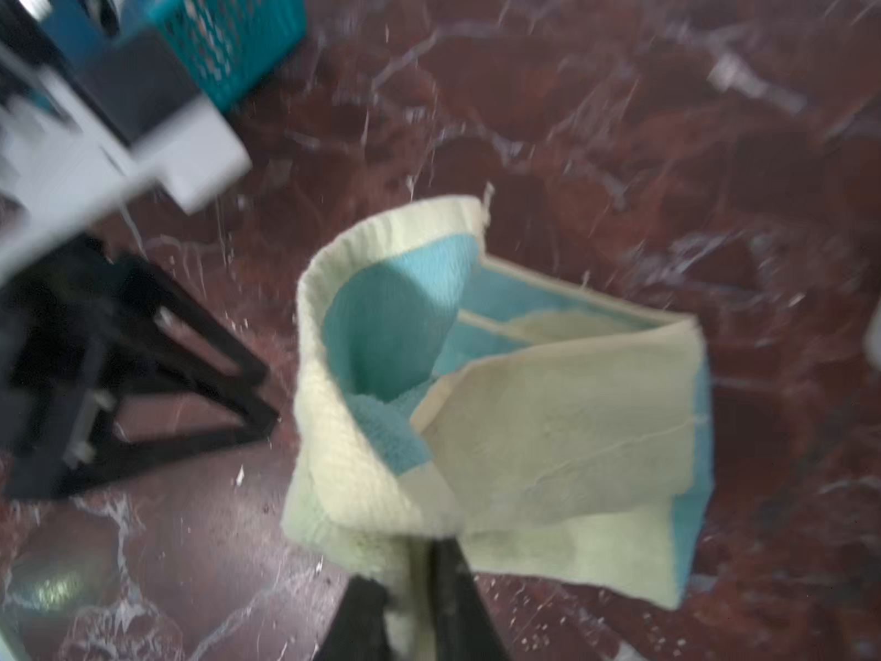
In the plane perpendicular to the gripper's axis, the tool must move to align with the teal basket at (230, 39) by fifteen centimetres to the left and fifteen centimetres up.
The along-axis distance from the fingertips to the teal basket works out to thirty-three centimetres.
